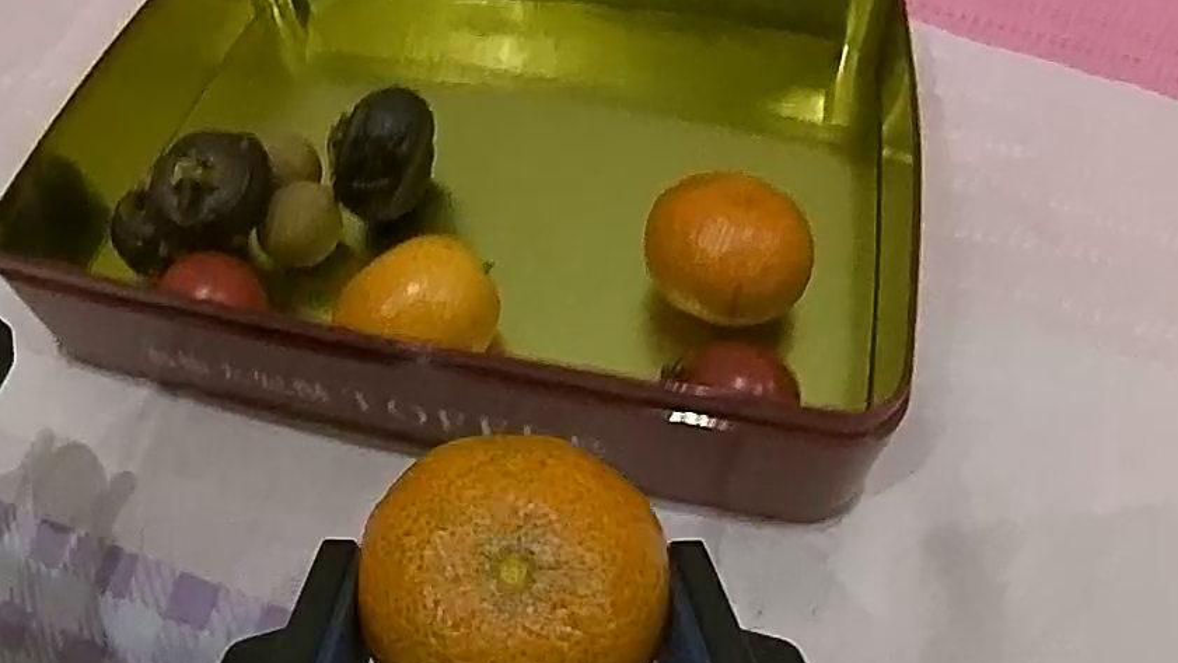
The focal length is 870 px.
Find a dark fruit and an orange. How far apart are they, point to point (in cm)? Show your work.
Dark fruit: at (387, 142), depth ≈ 22.2 cm
Orange: at (511, 559), depth ≈ 10.0 cm
Offset across the image ≈ 8.6 cm
Depth offset = 22.2 − 10.0 = 12.2 cm
Distance = √(offset across the image² + depth offset²) = √(8.6² + 12.2²) = 14.9 cm
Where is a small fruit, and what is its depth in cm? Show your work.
Pixel: (729, 244)
Opposite edges: (645, 249), (813, 249)
Size in the image = 813 − 645 = 168 px
Actual size ≈ 4.1 cm
Depth = focal length × actual size ÷ size in the image = 870 × 4.1 ÷ 168 = 21.2 cm
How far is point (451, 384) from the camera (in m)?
0.18
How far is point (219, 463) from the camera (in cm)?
21.6
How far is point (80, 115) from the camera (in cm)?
23.4
